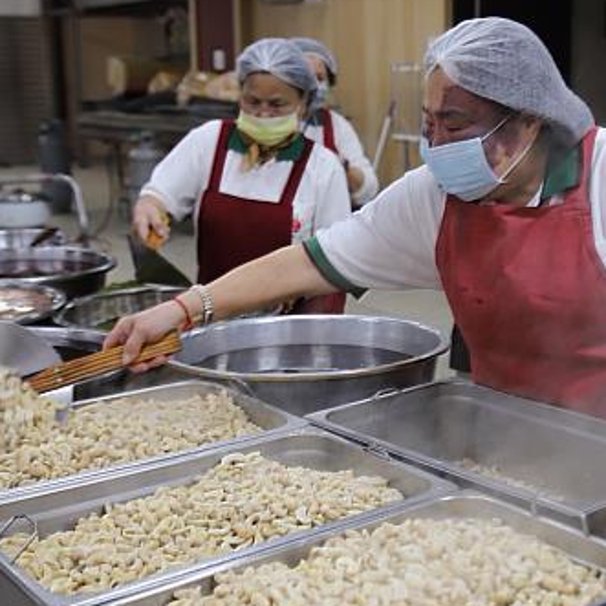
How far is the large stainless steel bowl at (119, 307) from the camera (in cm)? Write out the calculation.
Edge pixels: (60, 325), (177, 286)
Actual span ≈ 33.4 cm
Span in the image = sqrt((177 - 60)^2 + (325 - 286)^2) = 123 px
Focal length ≈ 1060 px
Depth = focal length * actual span / span in the image = 1060 * 33.4 / 123 = 287.8 cm
